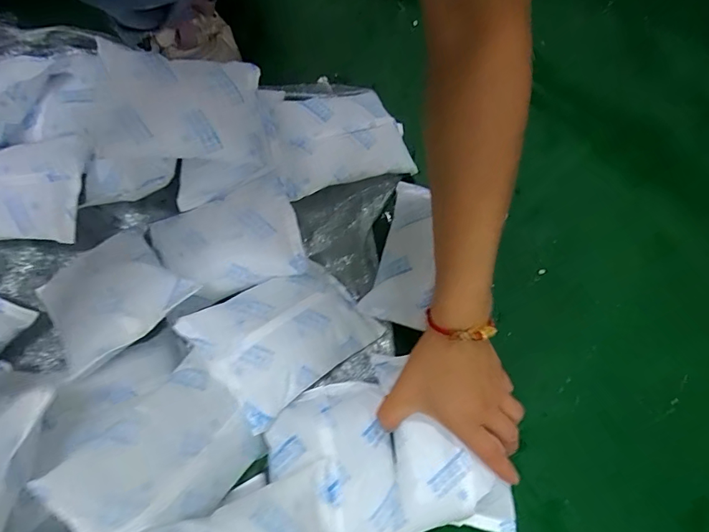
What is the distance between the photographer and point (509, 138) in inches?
11.84

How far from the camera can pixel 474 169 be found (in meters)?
0.313

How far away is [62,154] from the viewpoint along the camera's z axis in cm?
44.4

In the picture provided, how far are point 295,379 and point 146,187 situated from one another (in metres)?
0.252

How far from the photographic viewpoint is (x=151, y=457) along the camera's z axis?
31.7cm

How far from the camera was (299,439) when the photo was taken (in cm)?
37.0

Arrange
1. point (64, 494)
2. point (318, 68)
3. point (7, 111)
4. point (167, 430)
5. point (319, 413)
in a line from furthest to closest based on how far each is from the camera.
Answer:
1. point (318, 68)
2. point (7, 111)
3. point (319, 413)
4. point (167, 430)
5. point (64, 494)

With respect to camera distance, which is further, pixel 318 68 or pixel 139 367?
pixel 318 68

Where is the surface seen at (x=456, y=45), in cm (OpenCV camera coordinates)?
(6.8, -14.7, 29.6)

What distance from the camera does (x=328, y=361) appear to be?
415mm

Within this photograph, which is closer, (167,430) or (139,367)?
(167,430)

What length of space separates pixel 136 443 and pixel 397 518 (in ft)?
0.692

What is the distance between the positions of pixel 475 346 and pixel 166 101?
1.140 ft

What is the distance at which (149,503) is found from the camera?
0.304 meters

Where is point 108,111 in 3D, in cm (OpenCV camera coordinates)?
(-22.5, -14.2, 40.7)

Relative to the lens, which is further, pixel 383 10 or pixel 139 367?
pixel 383 10

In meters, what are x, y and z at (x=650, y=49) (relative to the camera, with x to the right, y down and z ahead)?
(0.541, -0.396, 0.814)

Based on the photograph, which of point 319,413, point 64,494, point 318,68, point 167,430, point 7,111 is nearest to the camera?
point 64,494

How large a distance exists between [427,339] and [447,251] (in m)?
0.071

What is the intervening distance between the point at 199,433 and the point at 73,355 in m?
0.127

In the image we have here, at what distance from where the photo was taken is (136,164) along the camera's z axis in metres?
0.450

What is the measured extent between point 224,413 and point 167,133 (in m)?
0.253

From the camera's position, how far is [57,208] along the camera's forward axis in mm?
428
